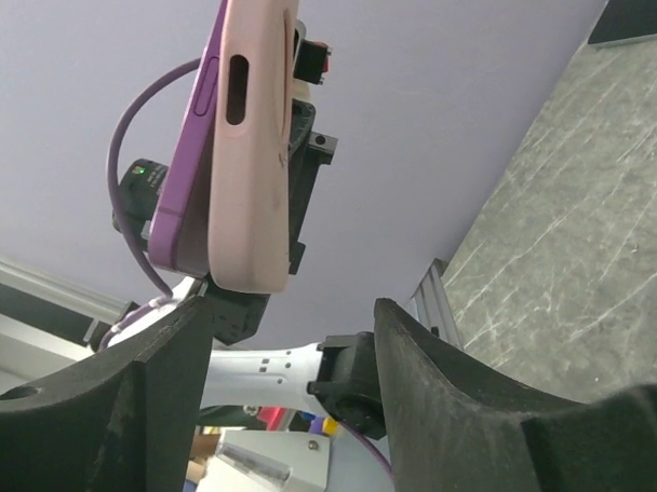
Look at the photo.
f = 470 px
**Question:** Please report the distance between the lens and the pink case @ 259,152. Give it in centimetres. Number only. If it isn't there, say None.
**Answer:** 12.2

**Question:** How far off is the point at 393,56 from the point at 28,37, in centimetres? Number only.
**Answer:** 51.1

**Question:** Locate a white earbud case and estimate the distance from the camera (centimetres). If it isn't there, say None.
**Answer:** None

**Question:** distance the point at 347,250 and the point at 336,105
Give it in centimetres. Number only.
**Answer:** 22.4

